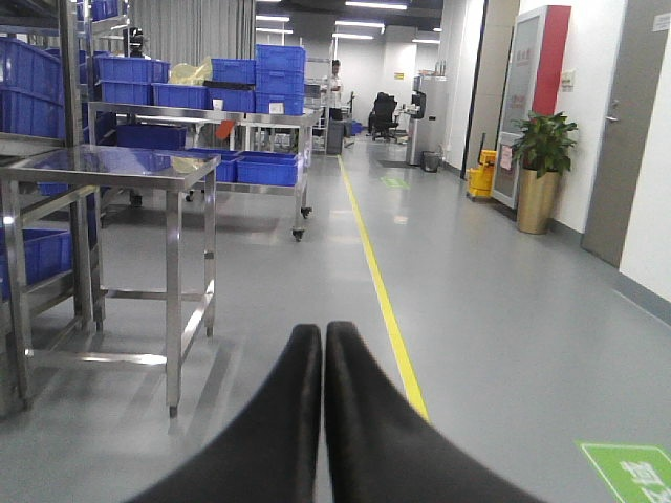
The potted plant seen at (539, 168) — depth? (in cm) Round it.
426 centimeters
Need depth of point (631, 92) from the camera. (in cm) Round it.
343 centimeters
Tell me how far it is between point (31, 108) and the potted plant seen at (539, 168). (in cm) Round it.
369 centimeters
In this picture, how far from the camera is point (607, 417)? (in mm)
1815 millimeters
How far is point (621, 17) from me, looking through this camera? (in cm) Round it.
363 centimeters
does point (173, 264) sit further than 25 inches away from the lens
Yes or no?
yes
